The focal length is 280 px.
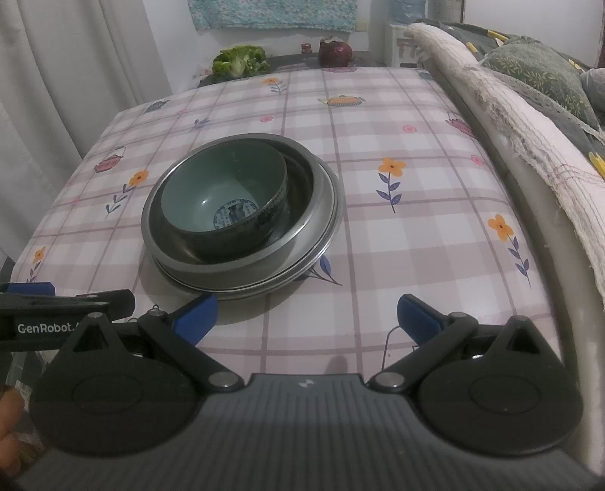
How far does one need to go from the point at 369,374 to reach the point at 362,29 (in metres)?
2.245

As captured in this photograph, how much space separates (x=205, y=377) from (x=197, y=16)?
244.6cm

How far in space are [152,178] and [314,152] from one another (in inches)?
9.51

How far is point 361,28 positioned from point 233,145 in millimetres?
2073

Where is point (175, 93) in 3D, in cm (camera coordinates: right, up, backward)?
(-89.9, 94.1, -163.4)

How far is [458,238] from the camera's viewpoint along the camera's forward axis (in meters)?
0.254

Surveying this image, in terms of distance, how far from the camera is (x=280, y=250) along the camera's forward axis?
7.86 inches

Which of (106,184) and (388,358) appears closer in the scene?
(388,358)

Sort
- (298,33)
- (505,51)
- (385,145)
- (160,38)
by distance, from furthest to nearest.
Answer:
1. (298,33)
2. (160,38)
3. (505,51)
4. (385,145)

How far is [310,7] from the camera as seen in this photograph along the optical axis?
1.585m

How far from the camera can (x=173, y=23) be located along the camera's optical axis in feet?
4.668

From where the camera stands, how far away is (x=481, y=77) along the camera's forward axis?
15.44 inches

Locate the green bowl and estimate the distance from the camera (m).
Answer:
(223, 200), 0.284 m

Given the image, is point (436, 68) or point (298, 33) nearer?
point (436, 68)

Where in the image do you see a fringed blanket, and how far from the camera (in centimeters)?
(511, 125), 31.7 centimeters

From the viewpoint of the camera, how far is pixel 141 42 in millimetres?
1263

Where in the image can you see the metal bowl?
[318,204]

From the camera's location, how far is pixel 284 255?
0.203m

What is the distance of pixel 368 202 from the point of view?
0.297m

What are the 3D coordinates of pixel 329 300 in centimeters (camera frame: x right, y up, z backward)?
(2.0, -5.9, -23.1)
